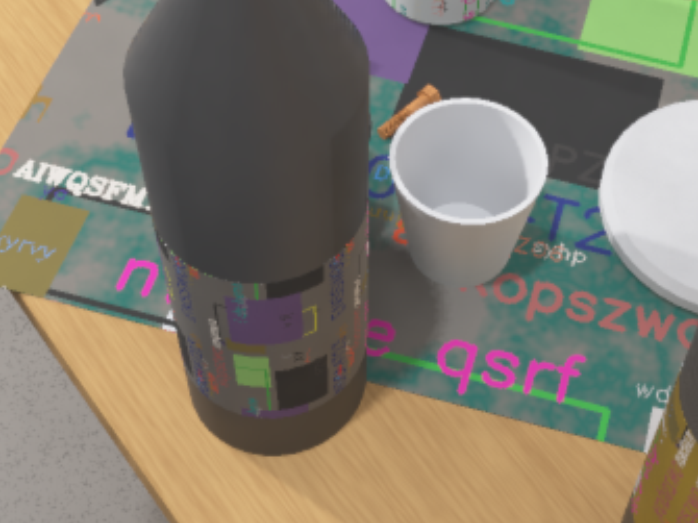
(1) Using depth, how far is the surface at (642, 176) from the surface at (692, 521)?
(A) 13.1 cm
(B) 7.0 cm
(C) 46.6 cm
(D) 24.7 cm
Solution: D
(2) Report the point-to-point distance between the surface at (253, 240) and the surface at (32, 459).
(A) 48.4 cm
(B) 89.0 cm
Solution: B
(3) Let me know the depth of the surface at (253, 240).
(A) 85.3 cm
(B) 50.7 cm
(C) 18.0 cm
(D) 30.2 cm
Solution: B
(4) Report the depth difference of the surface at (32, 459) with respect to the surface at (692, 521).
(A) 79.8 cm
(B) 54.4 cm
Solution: A
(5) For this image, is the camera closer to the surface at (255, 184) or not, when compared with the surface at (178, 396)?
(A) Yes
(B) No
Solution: A
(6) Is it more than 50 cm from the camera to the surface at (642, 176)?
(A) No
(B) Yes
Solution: B
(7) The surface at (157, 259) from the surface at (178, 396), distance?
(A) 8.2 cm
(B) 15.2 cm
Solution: A
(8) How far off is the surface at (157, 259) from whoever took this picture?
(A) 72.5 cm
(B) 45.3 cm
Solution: A
